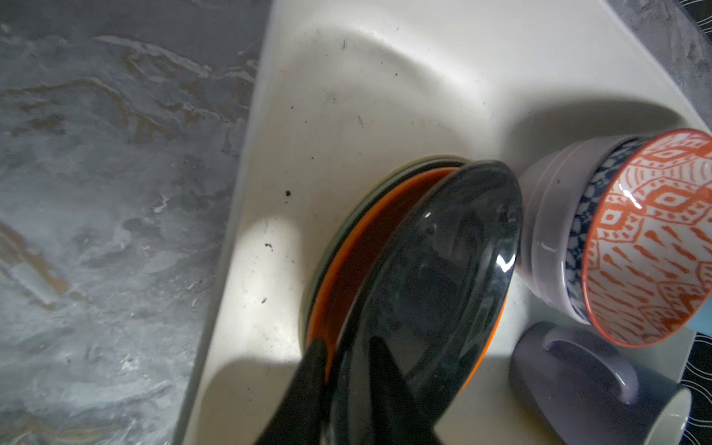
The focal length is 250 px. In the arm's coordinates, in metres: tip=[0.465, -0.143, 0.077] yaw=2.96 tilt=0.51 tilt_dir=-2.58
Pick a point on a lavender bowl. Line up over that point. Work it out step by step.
Lavender bowl: pixel (547, 231)
Spot straight below the gripper: (308, 286)
Offset right in the picture ≈ 0.128 m
Offset up in the picture ≈ 0.032 m
Picture right, in the arm's axes = (cos(yaw), sin(yaw)) = (cos(2.96), sin(2.96)) = (-0.984, 0.181)
Picture up, in the arm's axes = (-sin(yaw), cos(yaw)) = (-0.181, -0.984)
Move = offset right · picture right + offset up · picture up = 0.128 · (-0.984, 0.181) + 0.032 · (-0.181, -0.984) = (-0.132, -0.008) m
Goal = tip + move = (0.465, -0.143) + (-0.132, -0.008) = (0.333, -0.151) m
Length of the move = √((-0.132)² + (-0.008)²) = 0.132 m
Lined up already (within 0.02 m)? 0.132 ≥ 0.02, so no
